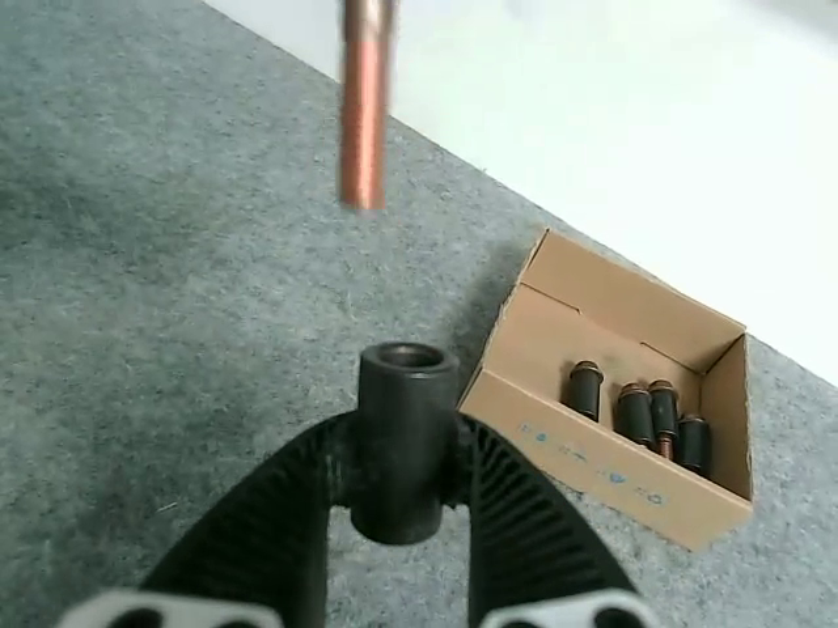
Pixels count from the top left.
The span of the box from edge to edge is 16.7 cm.
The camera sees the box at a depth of 43.1 cm.
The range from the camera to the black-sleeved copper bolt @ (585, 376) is 36.7 cm.
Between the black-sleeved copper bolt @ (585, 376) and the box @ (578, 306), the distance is 7.9 cm.
